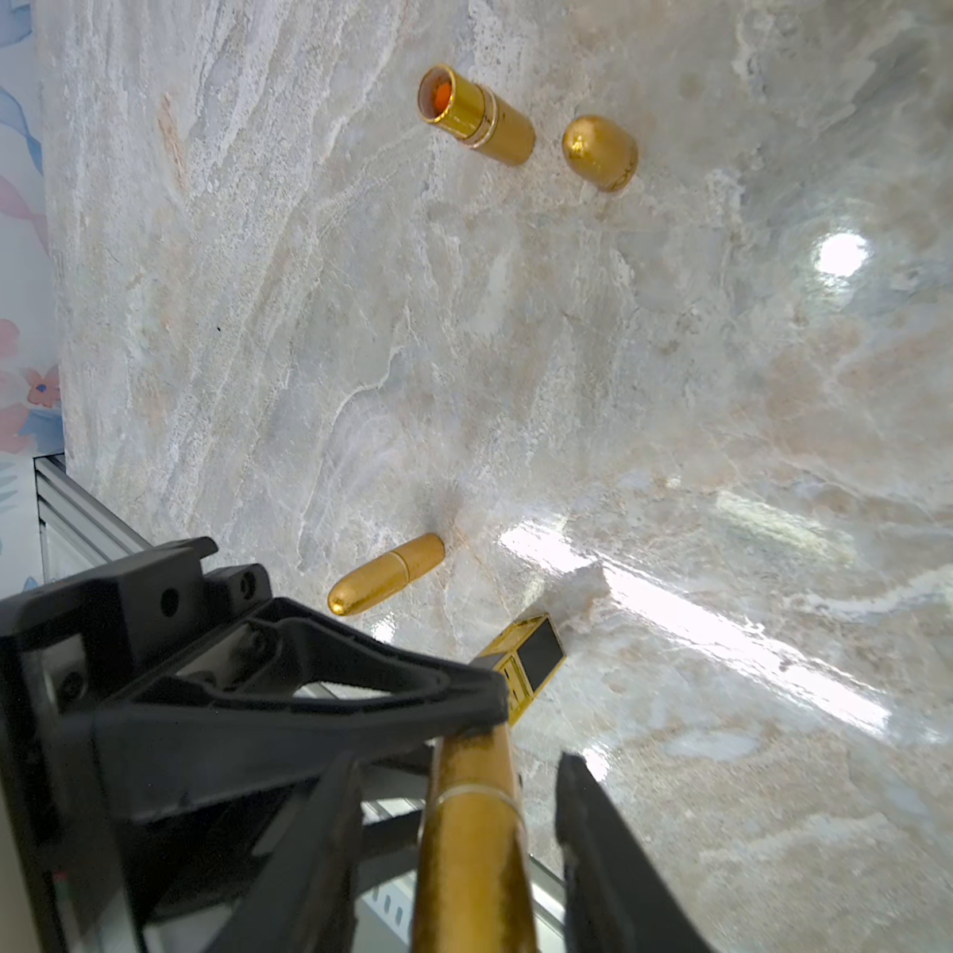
- In the wrist-mounted camera's picture, how far above or below the tool's aim does the cap appear?
- up by 9.9 centimetres
- With 30 centimetres more along my pointing direction, would I still be short of the cap? Return a boolean.
- false
- How far is the lipstick from my fingertips?
- 1.4 centimetres
- Align with the cap: left or right?
- right
